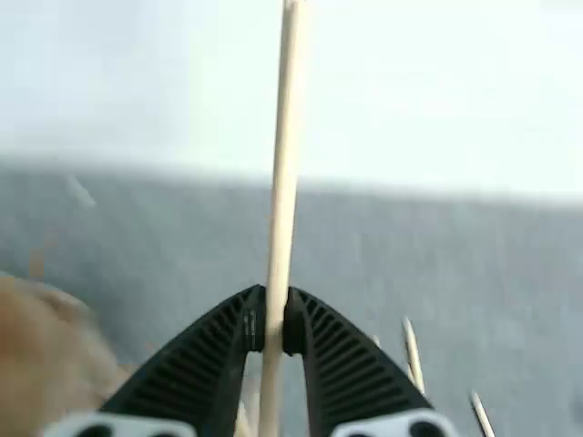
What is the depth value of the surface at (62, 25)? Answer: Around 0.306 m
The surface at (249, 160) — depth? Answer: Around 0.415 m
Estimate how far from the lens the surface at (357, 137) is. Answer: Around 0.394 m
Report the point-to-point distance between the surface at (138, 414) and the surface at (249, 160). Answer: Around 0.352 m
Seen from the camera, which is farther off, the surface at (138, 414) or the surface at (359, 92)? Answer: The surface at (359, 92)
